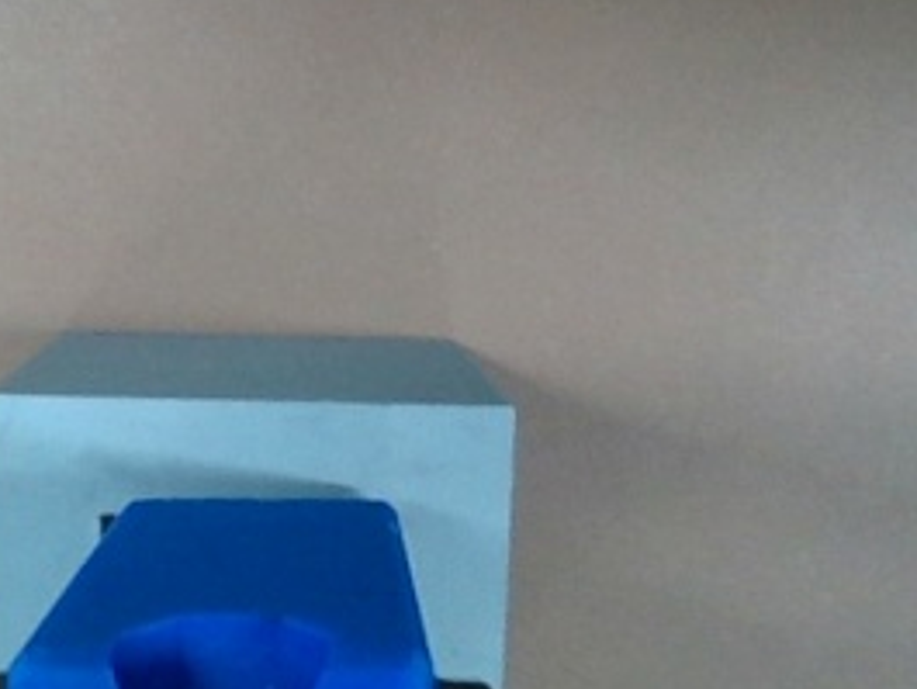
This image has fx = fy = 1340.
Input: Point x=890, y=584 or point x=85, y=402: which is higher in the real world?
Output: Point x=85, y=402 is higher.
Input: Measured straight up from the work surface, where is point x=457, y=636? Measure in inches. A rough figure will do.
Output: Its height is 3 inches.
